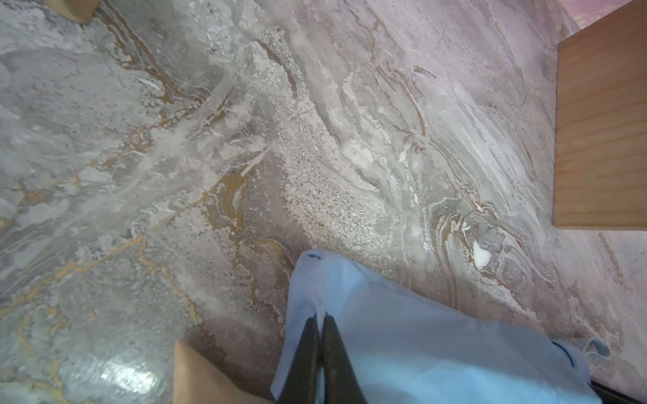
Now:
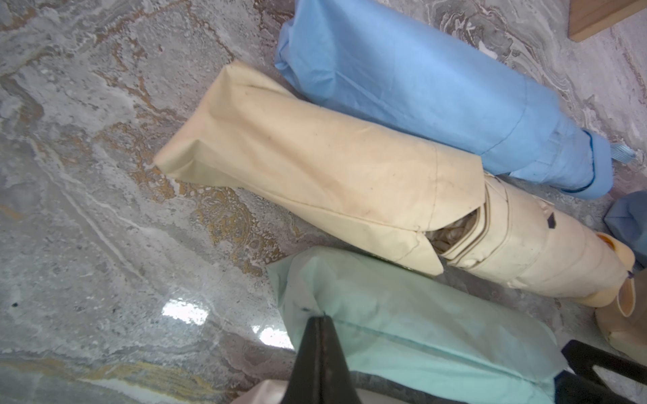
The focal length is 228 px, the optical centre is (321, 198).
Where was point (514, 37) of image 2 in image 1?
[506, 232]
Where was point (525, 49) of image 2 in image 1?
[516, 243]
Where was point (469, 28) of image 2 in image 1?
[464, 229]
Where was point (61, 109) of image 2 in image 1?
out of view
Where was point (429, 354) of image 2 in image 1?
out of view
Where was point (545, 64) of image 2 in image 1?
[533, 256]
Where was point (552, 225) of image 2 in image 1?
out of view
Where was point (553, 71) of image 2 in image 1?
[540, 262]
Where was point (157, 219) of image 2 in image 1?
out of view
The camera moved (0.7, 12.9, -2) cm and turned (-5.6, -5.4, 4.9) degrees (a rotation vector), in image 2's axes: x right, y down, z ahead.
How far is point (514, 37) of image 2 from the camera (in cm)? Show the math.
Match in image 1: (506, 232)
Lens distortion: small, but non-square pixels can throw off triangulation
Depth by eye ≈ 20.3 cm
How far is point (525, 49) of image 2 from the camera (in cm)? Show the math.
Match in image 1: (516, 243)
Lens distortion: small, but non-square pixels can throw off triangulation
Depth by eye ≈ 20.6 cm
